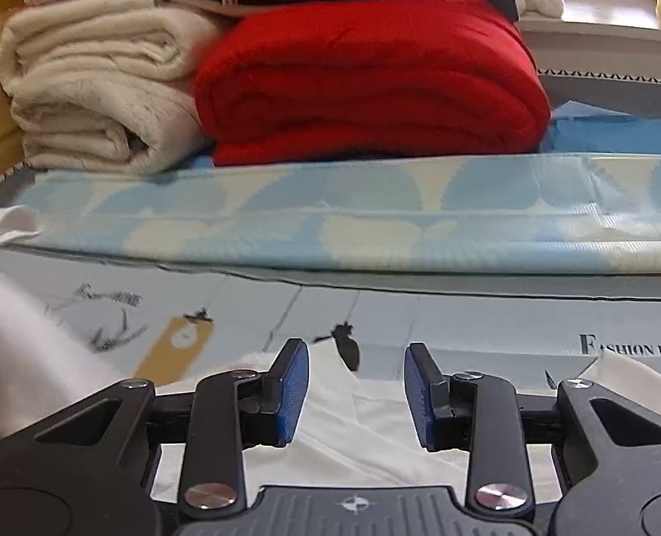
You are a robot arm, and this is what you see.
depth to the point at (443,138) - 73.7 centimeters
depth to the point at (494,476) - 6.3 centimeters
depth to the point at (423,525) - 5.4 centimeters
